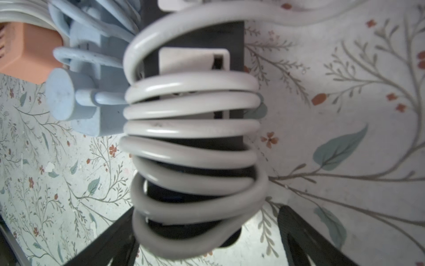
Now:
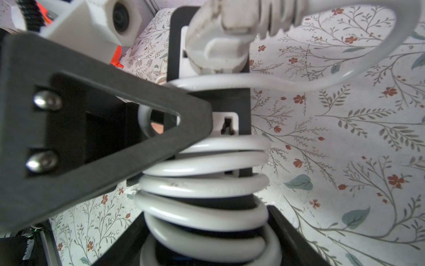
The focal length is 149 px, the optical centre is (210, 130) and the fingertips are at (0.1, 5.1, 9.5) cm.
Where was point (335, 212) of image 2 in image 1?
[303, 147]
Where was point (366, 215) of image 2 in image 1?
[359, 141]
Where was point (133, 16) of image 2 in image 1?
out of view
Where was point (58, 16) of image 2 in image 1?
out of view
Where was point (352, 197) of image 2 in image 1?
[336, 114]
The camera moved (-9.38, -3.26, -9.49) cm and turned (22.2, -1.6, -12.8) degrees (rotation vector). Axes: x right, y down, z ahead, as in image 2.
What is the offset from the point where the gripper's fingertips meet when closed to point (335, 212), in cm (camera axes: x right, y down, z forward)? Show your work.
In image 1: (303, 147)
Lens distortion: small, but non-square pixels can throw off triangulation
Depth ~ 17.7 cm
Right of the camera ~ 15.0 cm
Down from the camera ~ 9.2 cm
Offset = (right, down, depth) - fingertips = (15.0, 9.2, 17.7) - (0.1, 5.1, 9.5) = (14.9, 4.1, 8.2) cm
Between the fingers? no
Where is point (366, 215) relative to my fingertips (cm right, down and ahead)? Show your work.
In image 1: (359, 141)
Lens distortion: small, but non-square pixels can throw off triangulation
Depth ~ 16.7 cm
Right of the camera ~ 17.6 cm
Down from the camera ~ 8.9 cm
Offset = (right, down, depth) - fingertips = (17.6, 8.9, 16.7) - (0.1, 5.1, 9.5) = (17.5, 3.8, 7.2) cm
Between the fingers? no
